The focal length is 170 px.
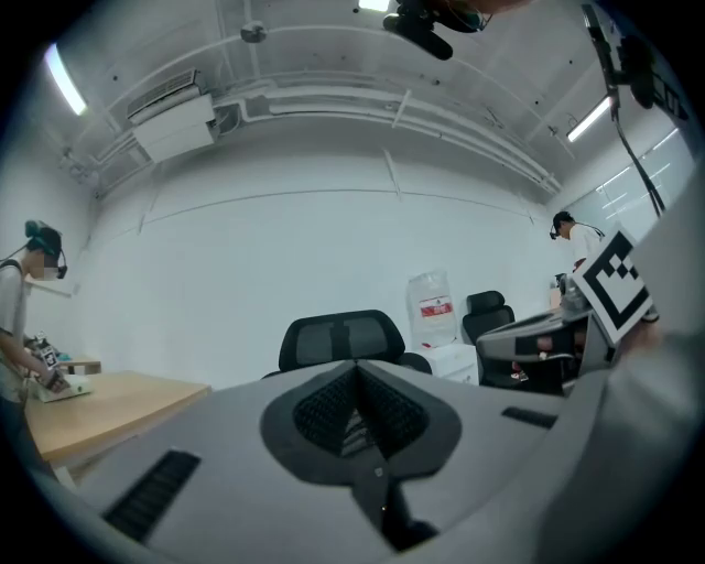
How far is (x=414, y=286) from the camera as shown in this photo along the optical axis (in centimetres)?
94.9

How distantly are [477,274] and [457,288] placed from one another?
28.6cm

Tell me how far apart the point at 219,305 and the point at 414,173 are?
6.352ft

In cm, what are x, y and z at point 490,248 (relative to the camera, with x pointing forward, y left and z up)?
(133.5, -133.7, 33.1)

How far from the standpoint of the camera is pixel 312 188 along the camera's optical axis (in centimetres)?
116.3

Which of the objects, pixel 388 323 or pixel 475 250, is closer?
pixel 388 323

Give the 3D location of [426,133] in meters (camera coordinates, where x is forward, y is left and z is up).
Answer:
(1.243, -0.729, 1.477)

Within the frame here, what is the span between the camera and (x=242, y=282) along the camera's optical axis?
0.92 meters

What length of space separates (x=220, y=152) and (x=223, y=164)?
25.4 cm

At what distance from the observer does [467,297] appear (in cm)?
112.0

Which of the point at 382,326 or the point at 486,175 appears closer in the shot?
the point at 382,326

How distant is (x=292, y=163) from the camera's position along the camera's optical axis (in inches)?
47.58

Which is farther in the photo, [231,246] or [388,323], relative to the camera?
[231,246]

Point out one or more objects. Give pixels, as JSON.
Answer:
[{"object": "person", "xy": [17, 321]}]

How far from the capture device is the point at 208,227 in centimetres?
95.8

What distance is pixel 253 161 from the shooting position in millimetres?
1165

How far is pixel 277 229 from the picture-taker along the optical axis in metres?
1.04

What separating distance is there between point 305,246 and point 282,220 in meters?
0.26
